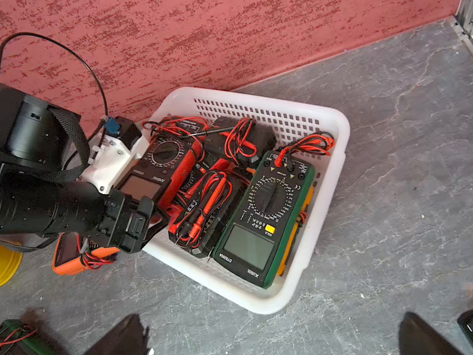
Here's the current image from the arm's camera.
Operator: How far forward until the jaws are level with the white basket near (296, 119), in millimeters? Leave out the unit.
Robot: 336
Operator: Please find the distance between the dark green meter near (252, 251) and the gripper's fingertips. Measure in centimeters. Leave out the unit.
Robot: 24.9
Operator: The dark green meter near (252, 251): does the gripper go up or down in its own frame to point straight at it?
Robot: down
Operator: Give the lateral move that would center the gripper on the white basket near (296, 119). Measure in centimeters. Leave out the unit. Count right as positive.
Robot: +4.2
